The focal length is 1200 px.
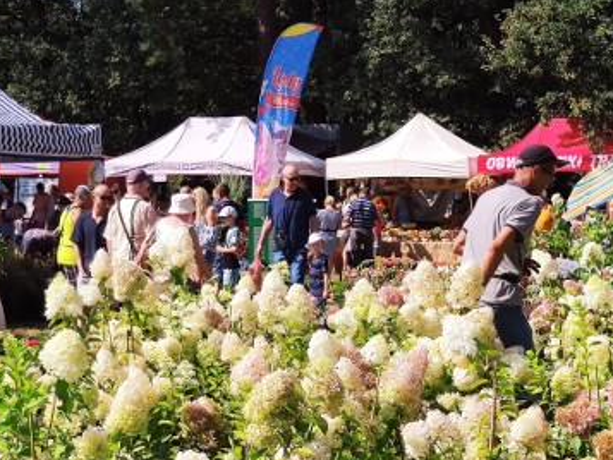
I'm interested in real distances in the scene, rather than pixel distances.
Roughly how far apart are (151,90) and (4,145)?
14.7 meters

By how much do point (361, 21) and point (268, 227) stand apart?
53.2ft

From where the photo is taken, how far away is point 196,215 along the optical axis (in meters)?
12.7

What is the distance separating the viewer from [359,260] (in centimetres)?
1538

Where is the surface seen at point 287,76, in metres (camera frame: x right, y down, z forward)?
(-0.20, -1.60, 12.53)

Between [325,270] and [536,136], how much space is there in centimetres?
962

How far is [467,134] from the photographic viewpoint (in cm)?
2503

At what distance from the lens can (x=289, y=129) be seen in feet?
40.1

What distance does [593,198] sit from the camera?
10.8 metres

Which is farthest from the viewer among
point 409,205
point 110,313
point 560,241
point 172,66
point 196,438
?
point 172,66

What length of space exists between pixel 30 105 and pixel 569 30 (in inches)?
481

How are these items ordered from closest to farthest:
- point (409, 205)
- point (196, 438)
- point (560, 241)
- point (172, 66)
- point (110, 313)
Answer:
point (196, 438) < point (110, 313) < point (560, 241) < point (409, 205) < point (172, 66)

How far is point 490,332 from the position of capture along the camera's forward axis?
3.24m

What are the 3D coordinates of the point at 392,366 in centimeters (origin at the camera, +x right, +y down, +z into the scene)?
(23, 37, 327)

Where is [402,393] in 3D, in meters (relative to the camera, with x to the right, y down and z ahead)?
(0.25, 0.43, 3.13)

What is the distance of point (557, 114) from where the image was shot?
22216 mm

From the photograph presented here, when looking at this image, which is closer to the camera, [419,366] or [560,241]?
[419,366]

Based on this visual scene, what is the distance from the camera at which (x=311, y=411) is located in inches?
113

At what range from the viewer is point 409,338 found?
3920 mm

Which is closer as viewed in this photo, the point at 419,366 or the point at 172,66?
the point at 419,366

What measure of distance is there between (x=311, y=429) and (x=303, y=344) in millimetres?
1063

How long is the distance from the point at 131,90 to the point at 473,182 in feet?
41.8

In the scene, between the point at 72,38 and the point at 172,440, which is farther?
the point at 72,38
